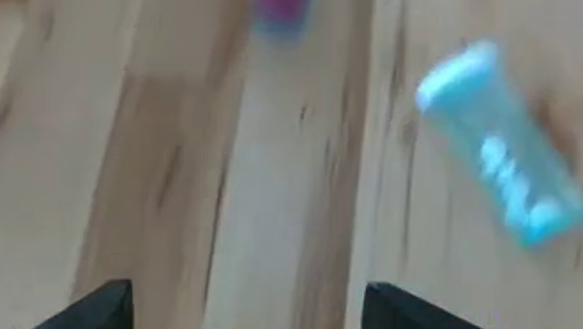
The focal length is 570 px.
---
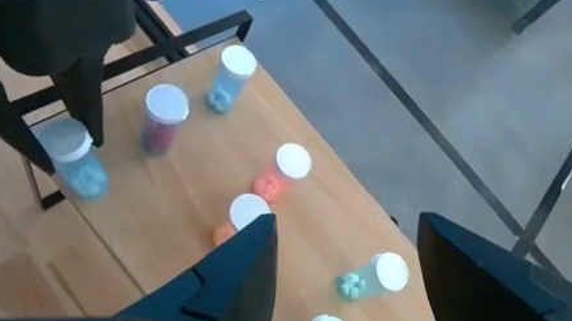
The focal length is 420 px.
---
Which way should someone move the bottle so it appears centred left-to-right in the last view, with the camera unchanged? right
